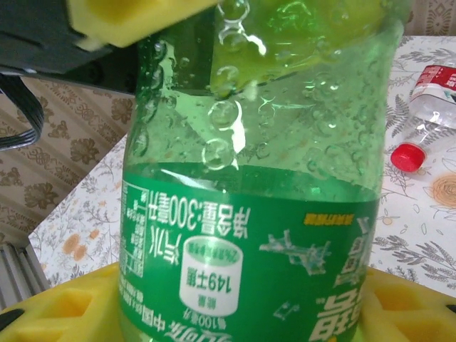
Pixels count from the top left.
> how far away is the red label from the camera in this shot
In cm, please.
About 34.6 cm.
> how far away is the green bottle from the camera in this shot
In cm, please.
About 5.6 cm.
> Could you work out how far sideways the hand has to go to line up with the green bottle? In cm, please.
Right: 0.3 cm.
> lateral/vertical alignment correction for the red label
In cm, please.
Right: 26.5 cm, up: 3.4 cm.
